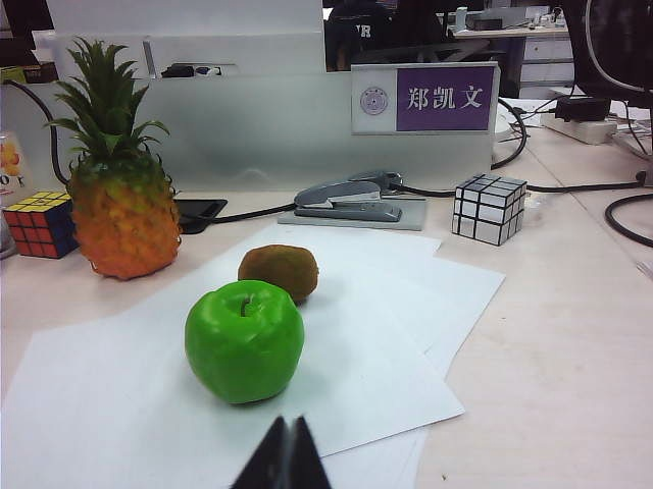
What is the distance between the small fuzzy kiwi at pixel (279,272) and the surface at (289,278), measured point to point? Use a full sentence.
A string stretched from the small fuzzy kiwi at pixel (279,272) to the surface at (289,278) would measure 1.0 cm.
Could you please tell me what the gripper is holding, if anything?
The gripper does not appear to be holding anything.
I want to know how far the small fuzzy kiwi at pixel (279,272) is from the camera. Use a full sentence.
Seen from the camera, the small fuzzy kiwi at pixel (279,272) lies at a depth of 39.1 cm.
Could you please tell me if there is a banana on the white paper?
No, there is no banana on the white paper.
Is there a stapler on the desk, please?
Yes, there is.
